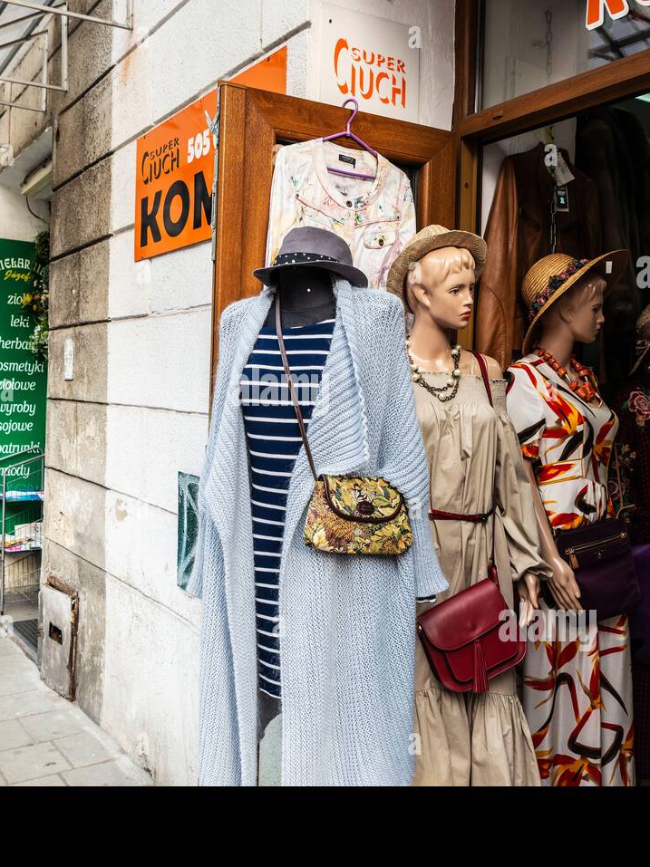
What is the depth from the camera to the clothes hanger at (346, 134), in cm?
254.7
